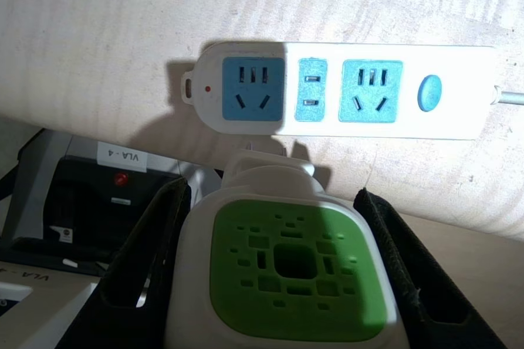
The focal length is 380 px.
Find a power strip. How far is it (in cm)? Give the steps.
Location: (341, 88)
Edge pixels: (398, 138), (400, 45)
Apparent size = √((400 − 398)² + (138 − 45)²) = 93 px
Actual size ≈ 4.9 cm
Distance = focal length × actual size ÷ apparent size = 380 × 4.9 ÷ 93 = 20.0 cm
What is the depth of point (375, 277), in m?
0.089
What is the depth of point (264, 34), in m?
0.223
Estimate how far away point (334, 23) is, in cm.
22.0
